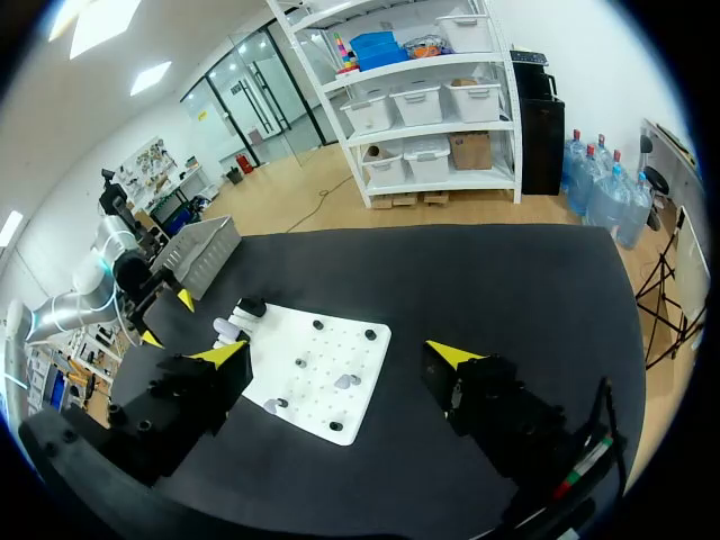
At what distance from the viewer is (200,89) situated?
2.949 meters

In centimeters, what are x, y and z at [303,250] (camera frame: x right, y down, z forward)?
(-8.6, -2.5, 47.6)

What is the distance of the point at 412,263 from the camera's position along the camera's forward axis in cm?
34.7

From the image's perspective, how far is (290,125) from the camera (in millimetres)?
3203

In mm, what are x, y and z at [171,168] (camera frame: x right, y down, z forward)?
(-3255, -1770, 3312)

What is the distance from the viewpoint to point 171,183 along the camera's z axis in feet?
10.882

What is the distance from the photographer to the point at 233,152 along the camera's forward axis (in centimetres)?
398.3

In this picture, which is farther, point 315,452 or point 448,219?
point 448,219

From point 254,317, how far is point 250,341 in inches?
1.87

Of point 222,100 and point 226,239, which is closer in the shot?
point 226,239

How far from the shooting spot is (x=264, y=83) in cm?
227.0

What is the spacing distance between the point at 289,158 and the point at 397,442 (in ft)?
13.574

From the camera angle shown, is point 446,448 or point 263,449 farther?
point 263,449

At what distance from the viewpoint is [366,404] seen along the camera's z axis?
233 mm

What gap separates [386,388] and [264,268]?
0.352 meters

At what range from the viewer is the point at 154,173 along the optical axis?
3027mm

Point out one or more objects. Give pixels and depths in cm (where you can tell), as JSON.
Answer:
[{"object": "box", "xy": [201, 242]}, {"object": "board", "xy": [325, 388], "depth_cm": 26.0}]

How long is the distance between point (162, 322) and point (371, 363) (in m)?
0.608
